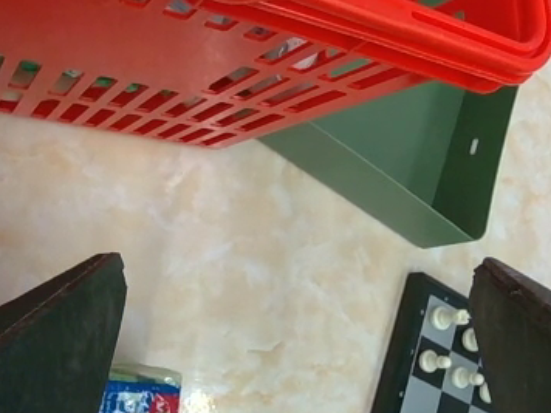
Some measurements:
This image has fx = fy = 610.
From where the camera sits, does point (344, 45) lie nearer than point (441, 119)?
Yes
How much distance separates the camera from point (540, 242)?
0.568 meters
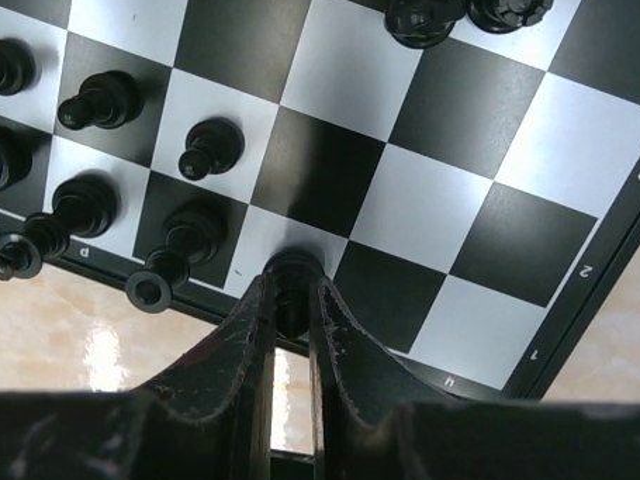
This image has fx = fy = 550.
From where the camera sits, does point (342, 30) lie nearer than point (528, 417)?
No
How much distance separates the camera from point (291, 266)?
0.167 meters
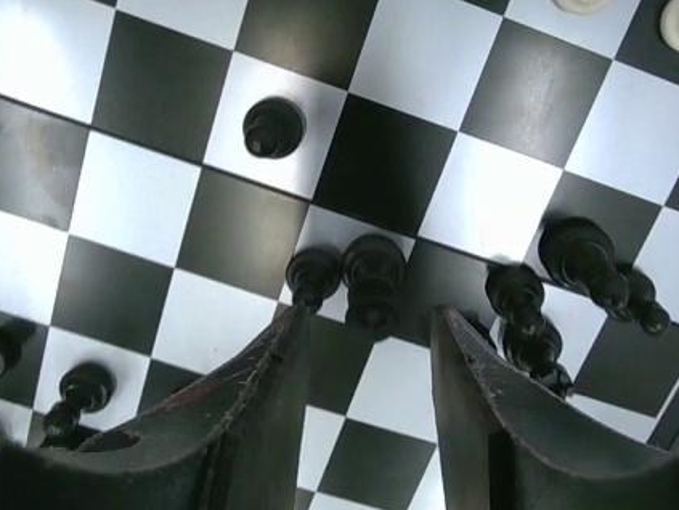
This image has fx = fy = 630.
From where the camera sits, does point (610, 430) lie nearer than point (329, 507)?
Yes
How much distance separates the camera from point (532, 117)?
0.165 meters
